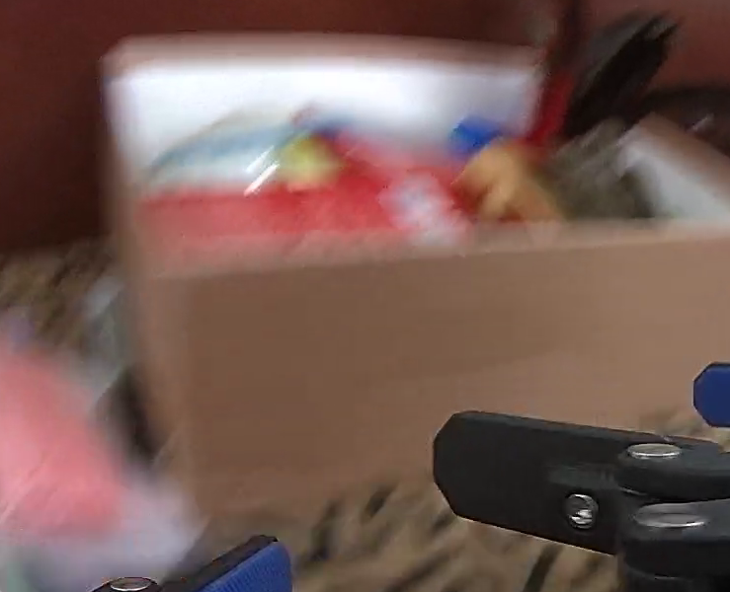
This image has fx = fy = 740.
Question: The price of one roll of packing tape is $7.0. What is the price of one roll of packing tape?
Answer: $7.0

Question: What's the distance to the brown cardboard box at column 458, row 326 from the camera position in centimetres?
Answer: 26.2

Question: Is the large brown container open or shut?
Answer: The container is open at the top.

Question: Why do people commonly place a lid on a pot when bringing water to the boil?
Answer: A lid retains heat and steam, so the water boils more quickly.

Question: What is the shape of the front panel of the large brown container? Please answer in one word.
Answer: Rectangular

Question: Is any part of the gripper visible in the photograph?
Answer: Yes, it is visible.

